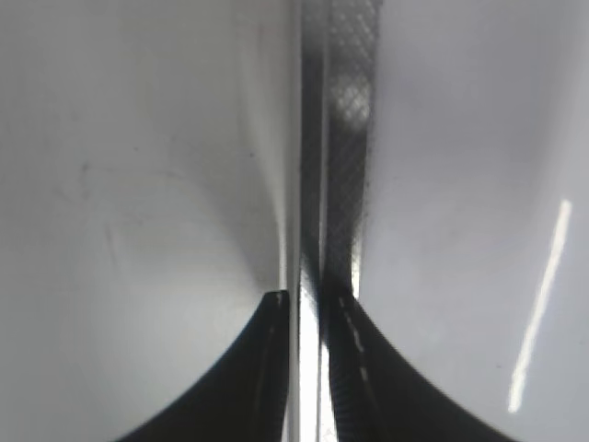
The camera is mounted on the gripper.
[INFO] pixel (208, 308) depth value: 0.13 m
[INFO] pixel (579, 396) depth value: 0.15 m
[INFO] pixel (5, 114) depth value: 0.10 m
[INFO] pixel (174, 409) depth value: 0.07 m
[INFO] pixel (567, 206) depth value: 0.12 m
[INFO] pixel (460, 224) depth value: 0.12 m
